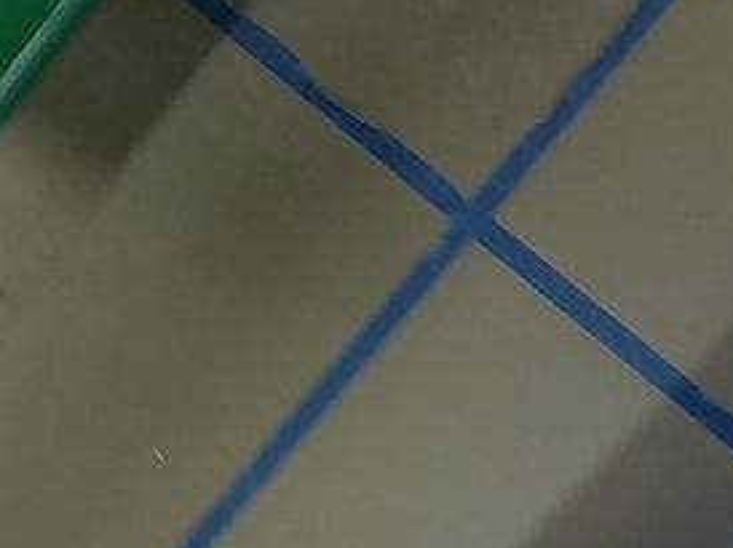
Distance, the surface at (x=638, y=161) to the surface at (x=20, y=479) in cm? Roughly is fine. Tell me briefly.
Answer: Roughly 26 cm.
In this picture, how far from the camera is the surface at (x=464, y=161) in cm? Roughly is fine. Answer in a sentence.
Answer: It's 46 cm away.
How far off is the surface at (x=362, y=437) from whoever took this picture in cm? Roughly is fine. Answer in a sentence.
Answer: It's about 47 cm away.
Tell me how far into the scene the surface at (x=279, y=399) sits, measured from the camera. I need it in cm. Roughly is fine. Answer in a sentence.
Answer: I'd estimate 47 cm.
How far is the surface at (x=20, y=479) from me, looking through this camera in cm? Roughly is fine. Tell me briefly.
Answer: Estimated at 46 cm.
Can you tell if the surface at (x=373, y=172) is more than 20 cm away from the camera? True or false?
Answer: True.
